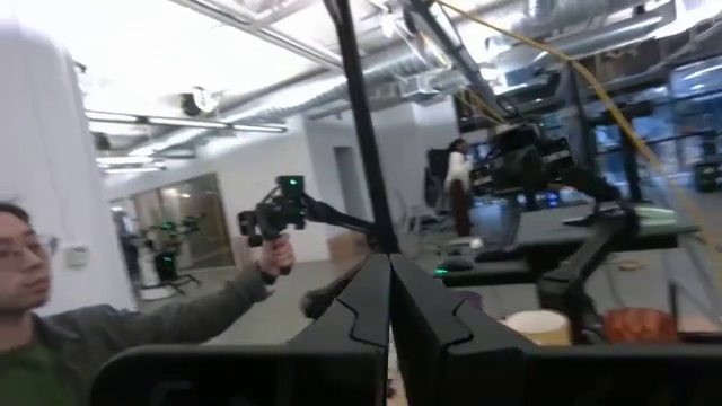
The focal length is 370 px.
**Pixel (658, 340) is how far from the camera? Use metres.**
Estimated at 0.534 m.

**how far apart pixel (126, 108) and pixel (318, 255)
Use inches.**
My estimate is 129.1 in.

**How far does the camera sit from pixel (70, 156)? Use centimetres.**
That's 259.7 cm.

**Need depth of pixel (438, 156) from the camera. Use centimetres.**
Somewhere near 529.0 cm.

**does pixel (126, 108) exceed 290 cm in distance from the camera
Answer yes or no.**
yes

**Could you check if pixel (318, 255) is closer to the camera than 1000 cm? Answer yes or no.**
yes

